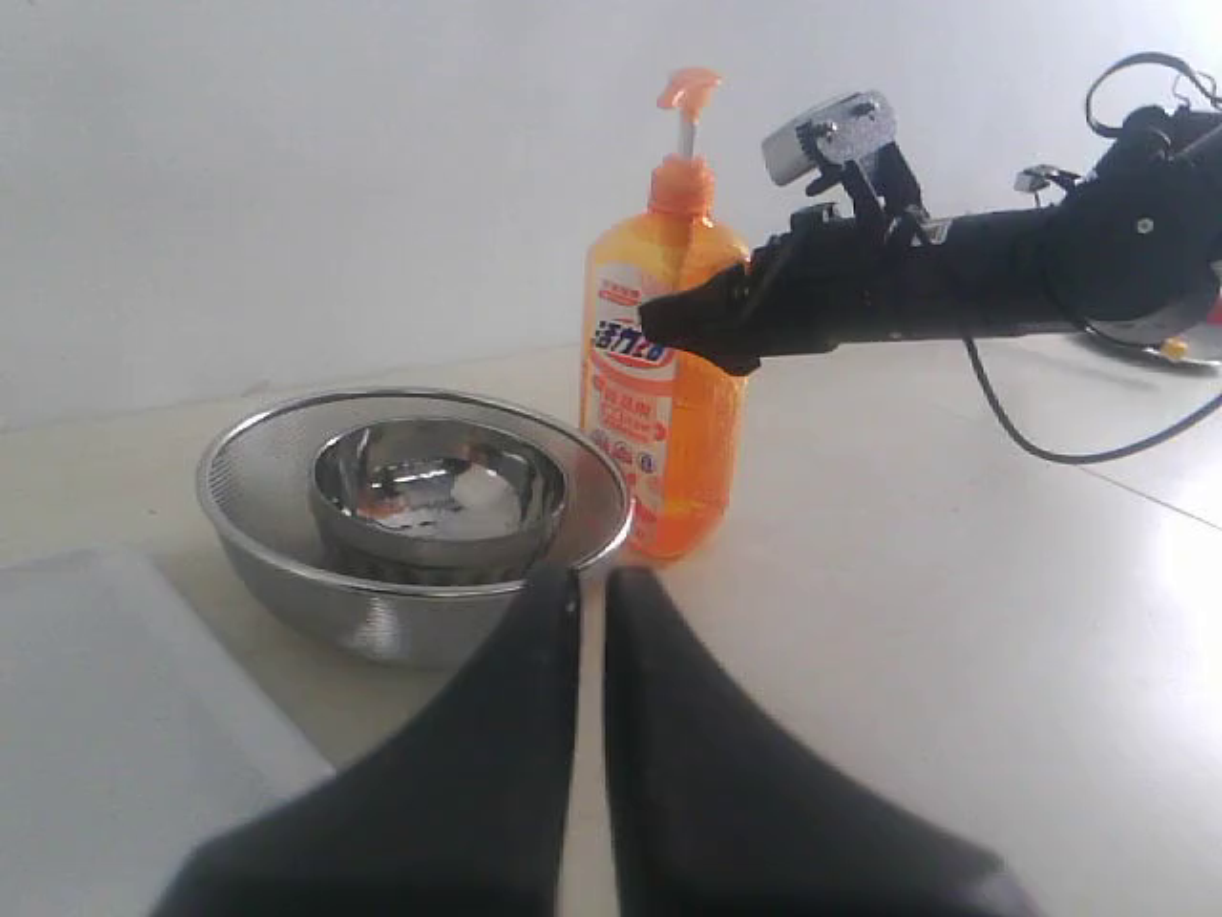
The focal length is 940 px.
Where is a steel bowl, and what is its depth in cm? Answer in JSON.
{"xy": [430, 501], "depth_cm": 54.2}
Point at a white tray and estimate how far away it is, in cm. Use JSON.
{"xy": [142, 744], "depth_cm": 40.0}
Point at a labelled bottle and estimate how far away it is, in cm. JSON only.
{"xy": [659, 409], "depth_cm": 55.3}
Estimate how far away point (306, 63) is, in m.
0.64
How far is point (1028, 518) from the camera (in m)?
0.73
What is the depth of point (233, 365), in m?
0.71
